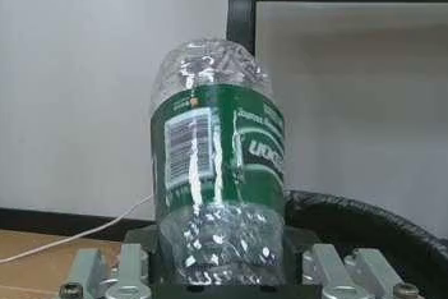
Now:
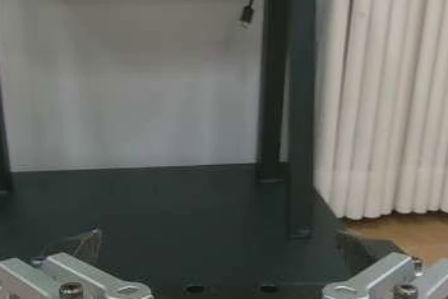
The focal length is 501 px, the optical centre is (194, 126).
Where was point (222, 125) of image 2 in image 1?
out of view
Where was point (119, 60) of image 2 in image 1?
[358, 127]
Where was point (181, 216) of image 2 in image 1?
hidden
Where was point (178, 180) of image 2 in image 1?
hidden
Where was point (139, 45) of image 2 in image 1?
[380, 114]
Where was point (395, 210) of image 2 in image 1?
out of view
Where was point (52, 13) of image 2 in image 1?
[299, 80]
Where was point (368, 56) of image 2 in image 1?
out of view
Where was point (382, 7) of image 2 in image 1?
out of view
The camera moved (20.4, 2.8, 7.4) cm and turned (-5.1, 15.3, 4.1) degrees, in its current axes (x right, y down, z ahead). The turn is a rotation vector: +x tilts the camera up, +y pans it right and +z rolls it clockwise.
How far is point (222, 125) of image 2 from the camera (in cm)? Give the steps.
Same point in image 1: out of view, so can't triangulate
Estimated depth ≈ 108.4 cm
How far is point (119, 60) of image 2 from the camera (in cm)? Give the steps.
Same point in image 1: (358, 127)
Lens distortion: small
With the camera's turn undone = (358, 127) rotated by (5.1, -15.3, -4.1) degrees = (217, 77)
Disparity in x = 217 − 119 = 98 px
Pixels from centre = 217 − 194 = 23 px
Depth = (focal length × move right − pixels from centre × move ahead) / disparity = (501 × 20.4 − 23 × 7.4) / 98 = (10220.4 − 170.2) / 98 = 10050.2 / 98 = 102.6 cm
